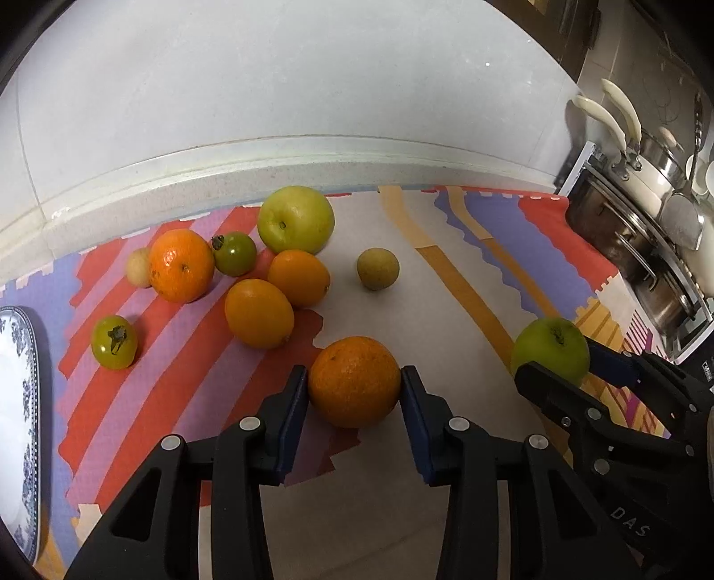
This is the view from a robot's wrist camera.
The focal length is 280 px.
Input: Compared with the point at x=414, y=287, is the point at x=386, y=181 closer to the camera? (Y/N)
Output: N
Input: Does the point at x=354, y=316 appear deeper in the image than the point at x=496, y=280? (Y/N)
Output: N
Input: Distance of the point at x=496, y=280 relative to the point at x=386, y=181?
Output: 13.5 centimeters
